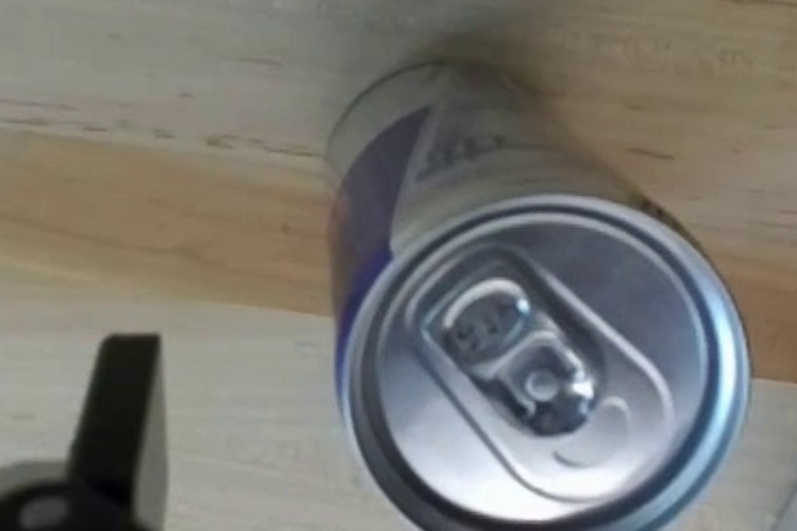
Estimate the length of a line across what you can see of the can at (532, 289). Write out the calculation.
True size ≈ 5.4 cm
Edges: (375, 477), (623, 182)
Size in pixels = √((623 - 375)² + (477 - 182)²) = 385 px
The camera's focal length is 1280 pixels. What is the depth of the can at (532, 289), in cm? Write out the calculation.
Depth = focal length × true size / size in pixels = 1280 × 5.4 / 385 = 18.0 cm
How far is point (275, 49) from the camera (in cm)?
29.7
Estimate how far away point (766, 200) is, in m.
0.30
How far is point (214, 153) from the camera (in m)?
0.30
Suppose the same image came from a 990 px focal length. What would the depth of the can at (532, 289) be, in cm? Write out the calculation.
Depth = focal length × true size / size in pixels = 990 × 5.4 / 385 = 13.9 cm
